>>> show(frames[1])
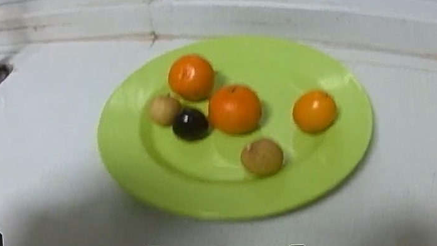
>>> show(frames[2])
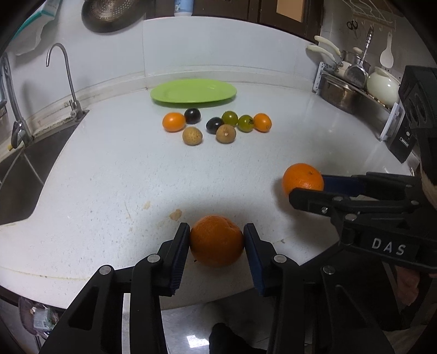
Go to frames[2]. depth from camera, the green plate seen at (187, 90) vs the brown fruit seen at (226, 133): farther
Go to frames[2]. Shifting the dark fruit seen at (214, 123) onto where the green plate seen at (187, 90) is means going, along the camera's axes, 8 centimetres to the left, 16 centimetres up and 16 centimetres forward.
